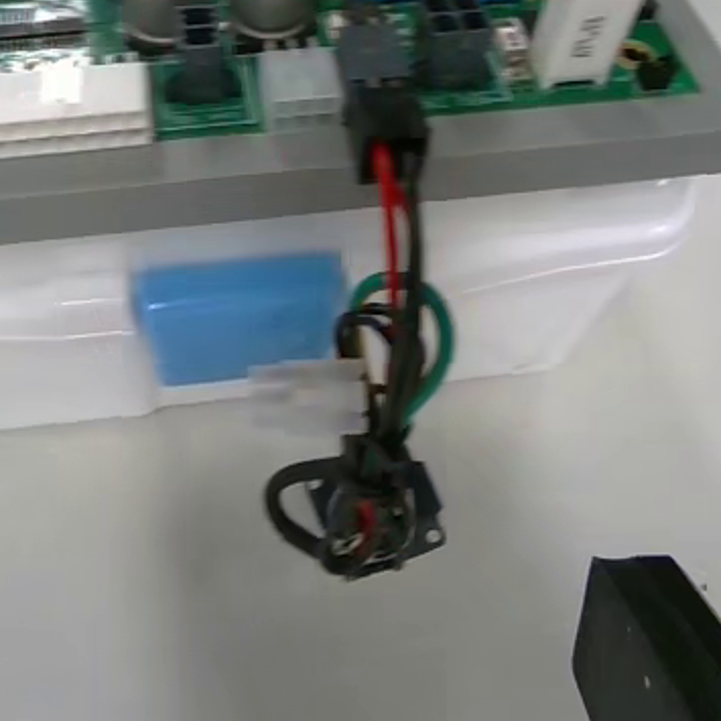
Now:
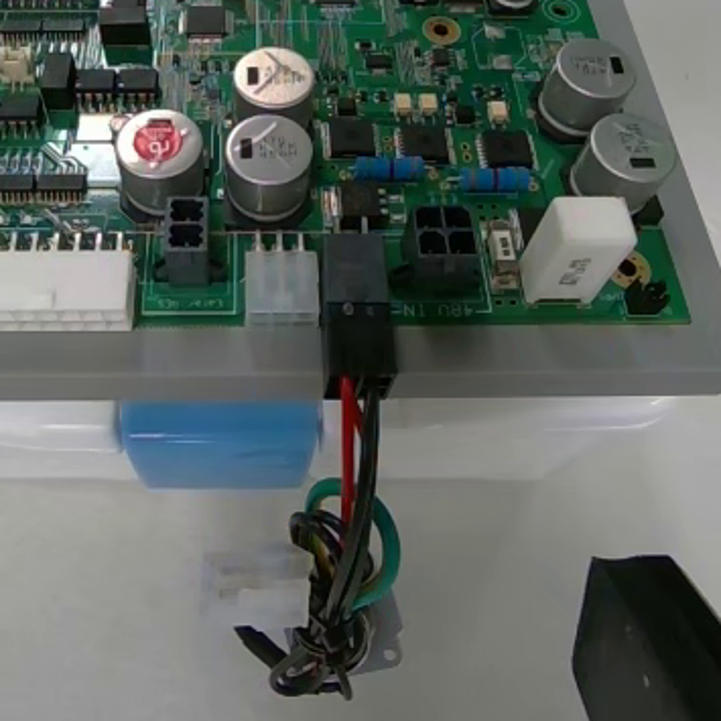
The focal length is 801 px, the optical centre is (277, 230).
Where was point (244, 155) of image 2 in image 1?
out of view
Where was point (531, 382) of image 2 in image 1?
[557, 160]
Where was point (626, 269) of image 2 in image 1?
[631, 55]
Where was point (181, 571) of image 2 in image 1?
[202, 502]
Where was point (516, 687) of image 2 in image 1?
[559, 571]
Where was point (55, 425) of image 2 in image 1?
[69, 304]
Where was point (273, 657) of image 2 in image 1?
[314, 546]
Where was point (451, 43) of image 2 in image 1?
out of view
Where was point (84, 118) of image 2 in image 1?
out of view
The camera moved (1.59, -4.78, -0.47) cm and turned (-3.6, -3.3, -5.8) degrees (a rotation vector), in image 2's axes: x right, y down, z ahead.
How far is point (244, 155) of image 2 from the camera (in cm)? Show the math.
Same point in image 1: out of view, so can't triangulate
Depth by eye: about 15.9 cm
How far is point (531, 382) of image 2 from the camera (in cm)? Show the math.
Same point in image 1: (557, 160)
Lens distortion: small
Corrected for the turn = (557, 160) rotated by (3.6, 3.3, 5.8) degrees = (620, 139)
Parallax in y = 139 - 382 = -243 px
Pixels from centre = 139 - 230 = -91 px
Depth = (focal length * move down - pixels from centre * move ahead) / parallax = (801 * (-4.78) - (-91) * (-0.47)) / (-243) = (-3828.78 - 42.77) / (-243) = -3871.55 / (-243) = 15.9 cm
